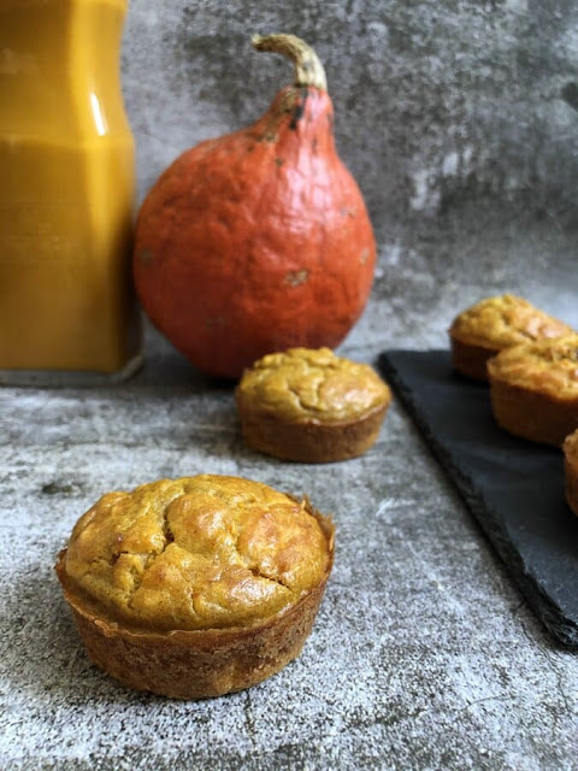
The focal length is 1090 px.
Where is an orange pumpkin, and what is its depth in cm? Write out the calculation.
Pixel: (259, 233)
Edge pixels: (206, 372), (319, 62)
Size in the image = √((319 − 206)² + (372 − 62)²) = 330 px
True size ≈ 19.6 cm
Distance = focal length × true size ÷ size in the image = 1090 × 19.6 ÷ 330 = 64.7 cm
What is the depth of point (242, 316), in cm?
64.9
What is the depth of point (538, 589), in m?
0.481
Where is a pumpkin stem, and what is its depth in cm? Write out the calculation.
Pixel: (298, 58)
Edge pixels: (253, 35), (326, 82)
Size in the image = √((326 − 253)² + (82 − 35)²) = 87 px
True size ≈ 5.1 cm
Distance = focal length × true size ÷ size in the image = 1090 × 5.1 ÷ 87 = 63.9 cm
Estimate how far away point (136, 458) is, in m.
0.590
